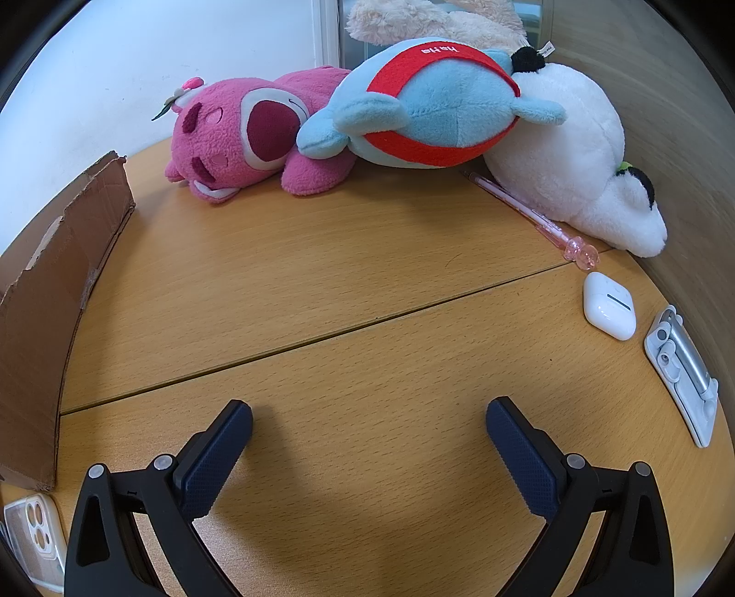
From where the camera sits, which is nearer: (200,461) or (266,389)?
(200,461)

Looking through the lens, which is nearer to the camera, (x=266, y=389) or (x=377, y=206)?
(x=266, y=389)

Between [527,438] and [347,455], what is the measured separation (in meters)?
0.07

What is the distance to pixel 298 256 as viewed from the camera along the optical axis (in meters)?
0.17

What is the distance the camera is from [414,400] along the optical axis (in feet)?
0.37

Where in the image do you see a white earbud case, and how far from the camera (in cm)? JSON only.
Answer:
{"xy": [609, 306], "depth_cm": 12.0}

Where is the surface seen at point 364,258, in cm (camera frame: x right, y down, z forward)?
(-0.2, -3.5, 16.3)

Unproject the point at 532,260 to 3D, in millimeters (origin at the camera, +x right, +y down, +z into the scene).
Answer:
(110, -40, 164)

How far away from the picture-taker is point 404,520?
8.4cm

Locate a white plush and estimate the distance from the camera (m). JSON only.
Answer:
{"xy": [584, 161], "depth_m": 0.119}

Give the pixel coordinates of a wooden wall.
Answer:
(680, 120)

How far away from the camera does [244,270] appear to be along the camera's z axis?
0.16 metres

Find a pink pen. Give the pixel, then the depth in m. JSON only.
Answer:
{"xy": [533, 214], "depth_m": 0.182}

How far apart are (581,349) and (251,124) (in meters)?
0.26

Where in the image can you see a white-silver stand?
(682,372)

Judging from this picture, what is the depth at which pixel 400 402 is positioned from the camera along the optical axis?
112mm

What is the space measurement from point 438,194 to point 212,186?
190 mm

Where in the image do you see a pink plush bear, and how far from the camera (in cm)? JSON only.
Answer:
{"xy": [248, 138], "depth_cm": 16.6}

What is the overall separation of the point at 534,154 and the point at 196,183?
264mm

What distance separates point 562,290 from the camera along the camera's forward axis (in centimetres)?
14.9

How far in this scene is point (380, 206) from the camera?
0.20 m

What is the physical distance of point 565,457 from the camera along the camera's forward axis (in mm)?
63

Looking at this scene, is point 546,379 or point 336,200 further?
point 336,200
